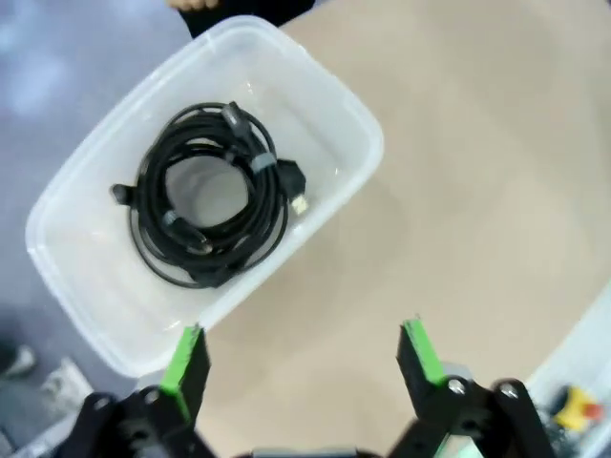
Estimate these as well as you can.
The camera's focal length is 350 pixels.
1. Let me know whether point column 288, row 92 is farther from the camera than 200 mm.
Yes
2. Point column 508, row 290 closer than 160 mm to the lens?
No
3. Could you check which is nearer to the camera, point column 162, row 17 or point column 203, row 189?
Point column 203, row 189
